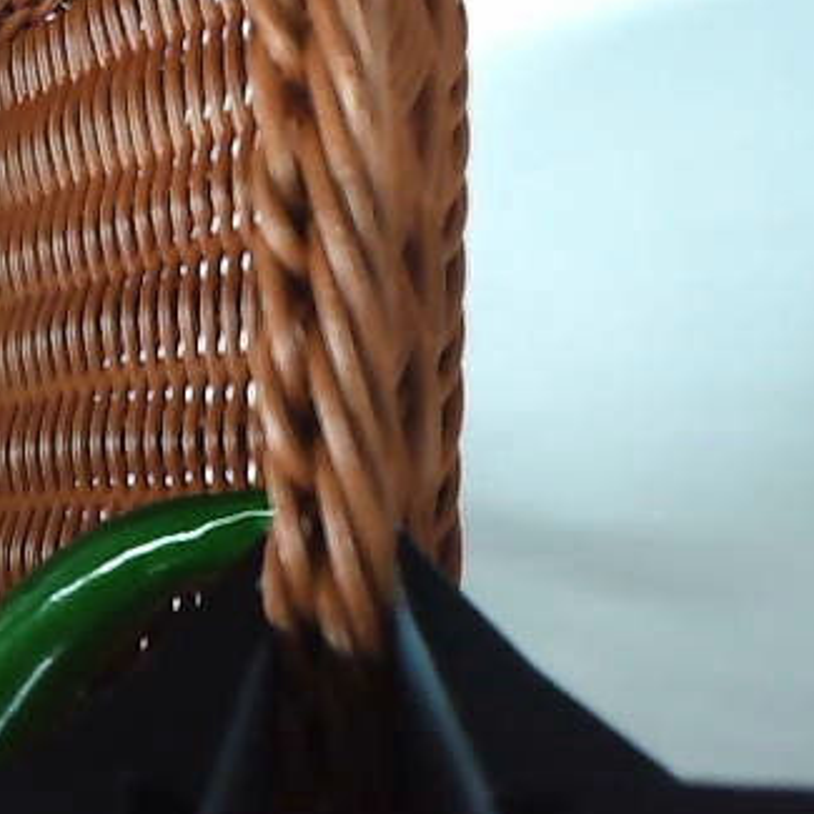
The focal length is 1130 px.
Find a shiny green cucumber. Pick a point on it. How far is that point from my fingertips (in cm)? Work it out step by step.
Where the fingertips would meet: pixel (332, 565), depth ≈ 13.4 cm
Shiny green cucumber: pixel (76, 627), depth ≈ 16.8 cm
Ahead = object depth - fingertip depth = 16.8 - 13.4 = 3.4 cm
Right of the fingertips ≈ -3.8 cm
Down from the fingertips ≈ 1.6 cm
Distance = sqrt(ahead^2 + right^2 + down^2) = sqrt(3.4^2 + (-3.8)^2 + 1.6^2) = 5.3 cm
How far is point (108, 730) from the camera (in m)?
0.086
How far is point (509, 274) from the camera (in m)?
0.358
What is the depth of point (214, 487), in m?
0.206
